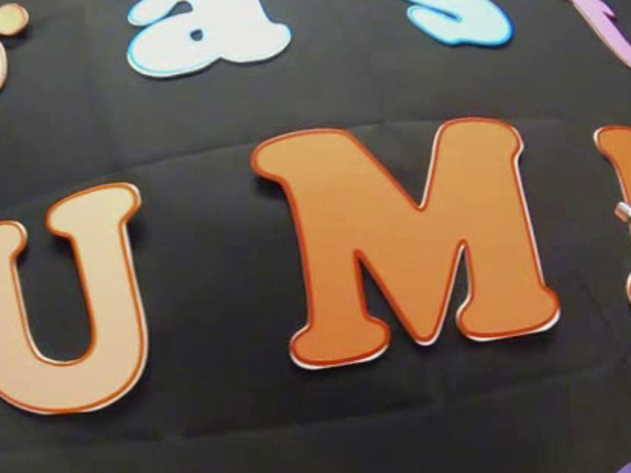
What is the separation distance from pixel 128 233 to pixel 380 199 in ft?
1.164

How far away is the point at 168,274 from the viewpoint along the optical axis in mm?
644

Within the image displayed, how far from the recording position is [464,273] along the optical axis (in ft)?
2.189

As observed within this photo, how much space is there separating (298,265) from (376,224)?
0.410 ft

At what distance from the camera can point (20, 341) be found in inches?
24.58

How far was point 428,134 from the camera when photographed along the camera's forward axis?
0.699 metres

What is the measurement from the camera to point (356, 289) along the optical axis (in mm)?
653

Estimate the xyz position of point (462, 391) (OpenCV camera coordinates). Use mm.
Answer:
(225, 228, 653)

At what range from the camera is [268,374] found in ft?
2.088

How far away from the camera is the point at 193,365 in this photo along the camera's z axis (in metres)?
0.632

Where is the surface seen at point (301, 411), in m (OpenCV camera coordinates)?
(-0.010, 0.269, 0.634)

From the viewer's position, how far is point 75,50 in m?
0.750

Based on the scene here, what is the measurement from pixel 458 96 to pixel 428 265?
30.7 cm

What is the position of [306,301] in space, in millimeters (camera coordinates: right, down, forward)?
(-12, 98, 649)

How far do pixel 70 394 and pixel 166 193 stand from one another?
373mm

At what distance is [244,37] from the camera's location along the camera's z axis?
0.748 m

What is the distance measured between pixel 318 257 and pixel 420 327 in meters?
0.175

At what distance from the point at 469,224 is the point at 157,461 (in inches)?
23.66
